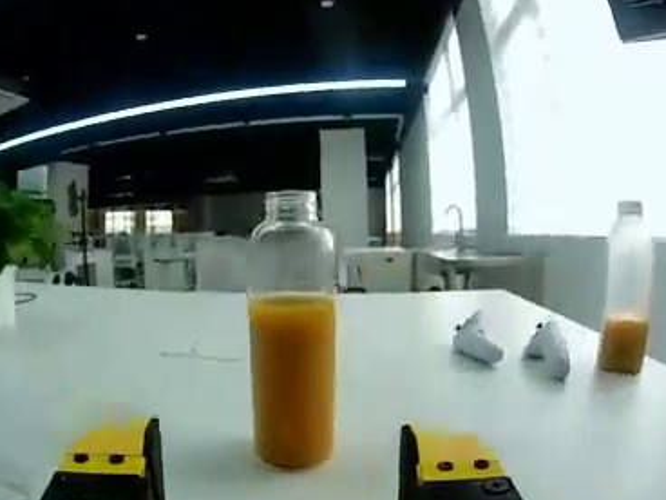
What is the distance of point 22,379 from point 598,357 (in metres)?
0.760

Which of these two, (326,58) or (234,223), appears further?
(234,223)

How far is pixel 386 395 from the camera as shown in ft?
1.331

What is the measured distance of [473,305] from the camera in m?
0.884

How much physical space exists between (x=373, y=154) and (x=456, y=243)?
308.9 cm

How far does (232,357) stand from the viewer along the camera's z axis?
53.6cm

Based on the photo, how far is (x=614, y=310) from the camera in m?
0.387

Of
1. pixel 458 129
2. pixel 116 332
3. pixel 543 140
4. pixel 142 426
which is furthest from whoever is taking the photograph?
pixel 458 129

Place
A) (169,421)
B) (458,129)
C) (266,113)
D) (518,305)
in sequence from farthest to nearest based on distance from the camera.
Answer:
(266,113) > (458,129) > (518,305) > (169,421)

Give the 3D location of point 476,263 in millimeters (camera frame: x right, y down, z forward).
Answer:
(615, 60, 1560)

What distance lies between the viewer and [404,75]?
13.007 feet

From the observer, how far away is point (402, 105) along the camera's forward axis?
4.960 metres

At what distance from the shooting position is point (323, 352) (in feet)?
0.865

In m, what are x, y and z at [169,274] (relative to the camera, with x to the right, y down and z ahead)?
(-2.014, 0.312, 4.441)

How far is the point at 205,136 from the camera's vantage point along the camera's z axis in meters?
5.029

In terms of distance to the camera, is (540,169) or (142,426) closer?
(142,426)

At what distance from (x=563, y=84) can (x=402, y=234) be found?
3.994 m

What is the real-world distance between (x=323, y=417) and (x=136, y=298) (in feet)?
3.137

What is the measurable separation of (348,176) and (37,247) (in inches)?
189.10

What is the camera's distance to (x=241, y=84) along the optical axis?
390.9 centimetres

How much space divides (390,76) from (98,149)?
418.6cm

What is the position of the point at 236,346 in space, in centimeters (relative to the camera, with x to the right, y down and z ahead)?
(-15.3, 15.7, 58.9)

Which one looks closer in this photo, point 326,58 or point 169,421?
point 169,421
